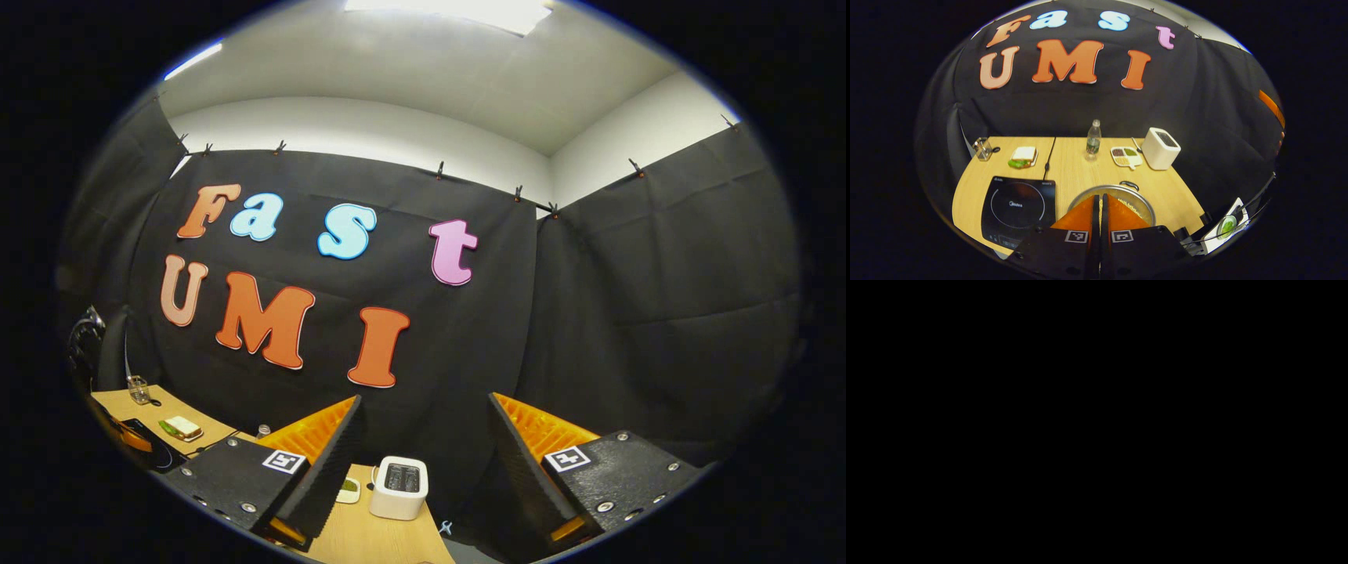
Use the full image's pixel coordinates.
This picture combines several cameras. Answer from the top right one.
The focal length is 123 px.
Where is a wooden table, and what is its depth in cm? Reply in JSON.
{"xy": [1077, 167], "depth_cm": 49.5}
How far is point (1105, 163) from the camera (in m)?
0.547
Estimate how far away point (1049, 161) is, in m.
0.497
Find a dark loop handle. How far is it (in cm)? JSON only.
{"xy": [1129, 183], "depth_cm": 42.8}
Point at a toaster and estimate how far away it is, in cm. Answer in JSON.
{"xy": [1160, 149], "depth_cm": 47.7}
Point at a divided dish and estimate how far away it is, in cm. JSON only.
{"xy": [1125, 155], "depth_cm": 59.0}
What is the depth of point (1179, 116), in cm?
66.3
